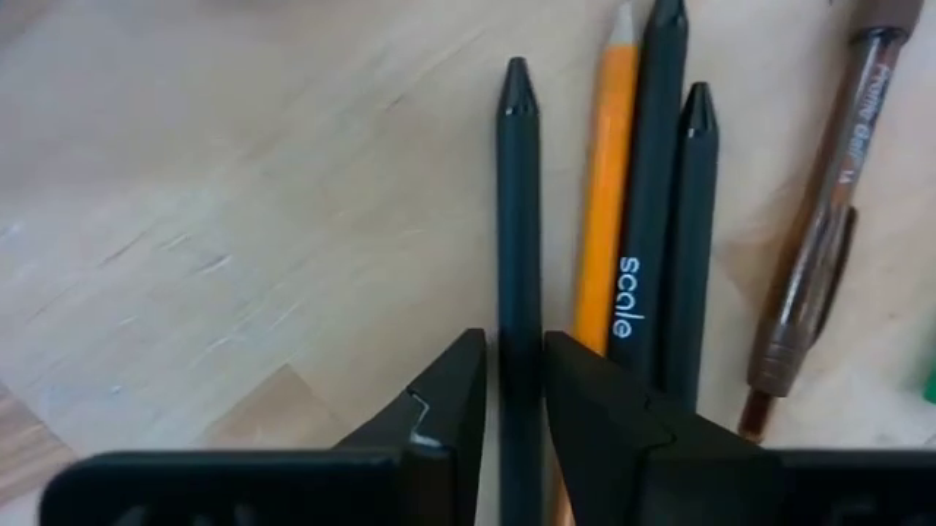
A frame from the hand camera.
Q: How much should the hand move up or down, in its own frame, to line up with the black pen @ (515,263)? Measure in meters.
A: Up: 0.022 m.
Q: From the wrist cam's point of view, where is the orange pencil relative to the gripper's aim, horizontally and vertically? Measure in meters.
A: Right: 0.019 m, up: 0.033 m.
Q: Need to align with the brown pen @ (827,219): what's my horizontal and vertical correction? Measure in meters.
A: Right: 0.073 m, up: 0.028 m.
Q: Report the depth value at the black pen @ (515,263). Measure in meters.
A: Approximately 0.101 m.
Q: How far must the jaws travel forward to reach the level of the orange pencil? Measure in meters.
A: Approximately 0.007 m.
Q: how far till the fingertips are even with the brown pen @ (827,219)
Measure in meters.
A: Approximately 0.011 m.
